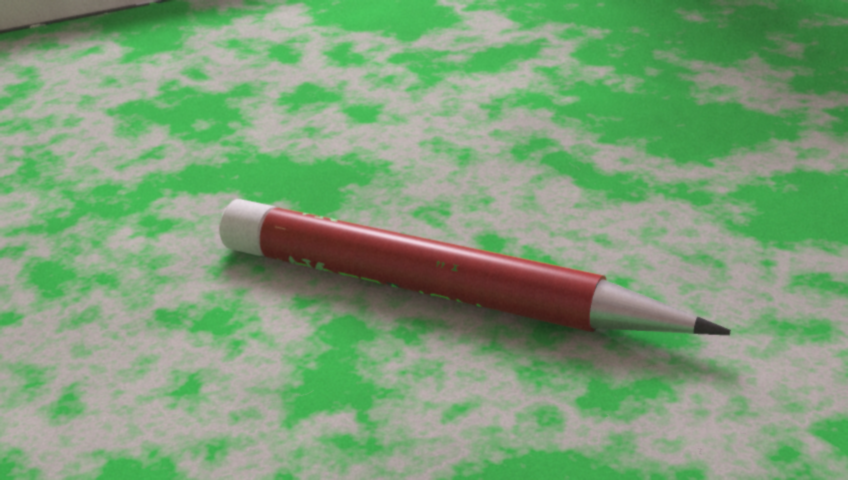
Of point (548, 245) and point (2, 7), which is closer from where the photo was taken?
point (548, 245)

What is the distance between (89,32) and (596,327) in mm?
279

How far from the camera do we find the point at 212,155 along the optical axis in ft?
1.185

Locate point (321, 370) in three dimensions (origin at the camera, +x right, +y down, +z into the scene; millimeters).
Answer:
(-24, 30, 264)

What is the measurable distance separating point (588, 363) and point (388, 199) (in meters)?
0.093

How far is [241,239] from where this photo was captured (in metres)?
0.302

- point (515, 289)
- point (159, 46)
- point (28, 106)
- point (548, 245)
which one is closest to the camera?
point (515, 289)

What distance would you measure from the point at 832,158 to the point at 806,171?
0.012 meters

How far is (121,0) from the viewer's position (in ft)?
1.577

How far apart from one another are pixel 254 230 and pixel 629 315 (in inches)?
3.94

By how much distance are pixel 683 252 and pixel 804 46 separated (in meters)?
0.150

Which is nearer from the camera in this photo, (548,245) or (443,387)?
(443,387)

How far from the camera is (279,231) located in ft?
0.973

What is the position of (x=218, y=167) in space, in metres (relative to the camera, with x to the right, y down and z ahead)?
(-0.063, -0.022, 0.354)

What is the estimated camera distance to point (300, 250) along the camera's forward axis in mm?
294

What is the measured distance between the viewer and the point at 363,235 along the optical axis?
0.289m

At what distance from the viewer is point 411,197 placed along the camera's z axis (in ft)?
1.088

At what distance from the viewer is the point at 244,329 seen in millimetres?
280

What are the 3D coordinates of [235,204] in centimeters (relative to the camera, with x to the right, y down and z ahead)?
(-5.0, -0.9, 30.5)

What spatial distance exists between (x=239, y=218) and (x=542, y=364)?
3.61 inches

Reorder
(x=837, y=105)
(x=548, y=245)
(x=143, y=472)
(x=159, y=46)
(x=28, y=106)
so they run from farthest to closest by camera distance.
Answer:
(x=159, y=46) → (x=28, y=106) → (x=837, y=105) → (x=548, y=245) → (x=143, y=472)

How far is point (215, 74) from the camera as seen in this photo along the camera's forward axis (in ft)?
1.368
